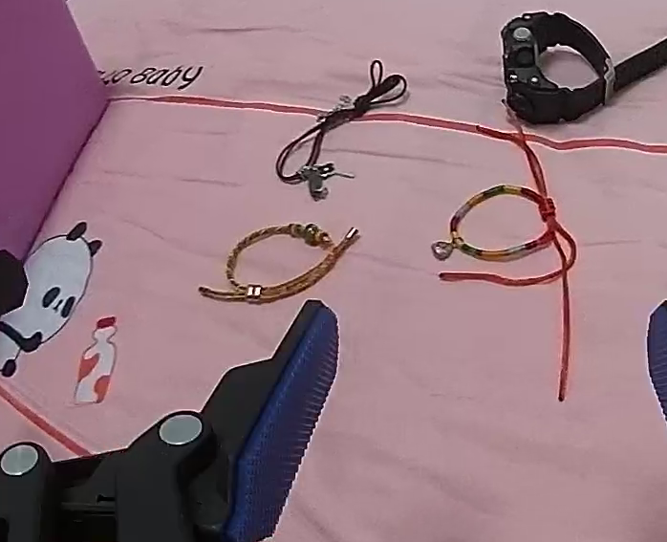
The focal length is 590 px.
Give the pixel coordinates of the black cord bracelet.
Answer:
[329, 122]

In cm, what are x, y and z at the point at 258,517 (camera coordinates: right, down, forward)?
(-1.2, 3.5, 7.9)

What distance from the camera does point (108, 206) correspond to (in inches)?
15.18

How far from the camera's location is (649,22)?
1.034 ft

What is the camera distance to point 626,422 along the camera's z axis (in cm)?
19.6

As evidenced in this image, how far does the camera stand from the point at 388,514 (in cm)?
21.2

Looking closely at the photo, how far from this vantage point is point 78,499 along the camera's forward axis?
0.265ft

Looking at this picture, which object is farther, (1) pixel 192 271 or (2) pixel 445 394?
(1) pixel 192 271

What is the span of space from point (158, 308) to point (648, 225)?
0.839 ft

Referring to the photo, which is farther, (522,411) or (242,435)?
(522,411)

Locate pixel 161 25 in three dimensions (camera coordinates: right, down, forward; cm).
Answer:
(-18.3, -23.0, 53.0)

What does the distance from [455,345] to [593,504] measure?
8.8 cm

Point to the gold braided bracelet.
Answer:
(285, 265)

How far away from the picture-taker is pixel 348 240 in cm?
29.3

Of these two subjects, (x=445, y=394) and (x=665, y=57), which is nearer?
(x=445, y=394)

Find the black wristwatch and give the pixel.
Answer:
(557, 72)

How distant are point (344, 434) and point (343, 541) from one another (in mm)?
46

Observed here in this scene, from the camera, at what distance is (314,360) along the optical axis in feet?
0.363

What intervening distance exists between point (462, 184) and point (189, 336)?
0.532ft

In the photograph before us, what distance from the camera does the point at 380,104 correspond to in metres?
0.352
